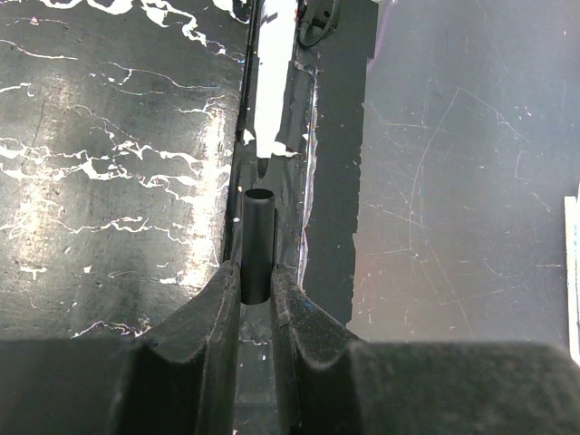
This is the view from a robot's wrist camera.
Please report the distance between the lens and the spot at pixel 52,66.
10.8 inches
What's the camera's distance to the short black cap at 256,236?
5.2 inches
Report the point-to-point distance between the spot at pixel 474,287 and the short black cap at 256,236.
14.3 inches
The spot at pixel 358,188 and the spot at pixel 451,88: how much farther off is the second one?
2.7 inches
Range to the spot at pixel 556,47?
21.0 inches
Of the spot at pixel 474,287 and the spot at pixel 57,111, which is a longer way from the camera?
the spot at pixel 474,287
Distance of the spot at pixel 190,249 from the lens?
11.9 inches
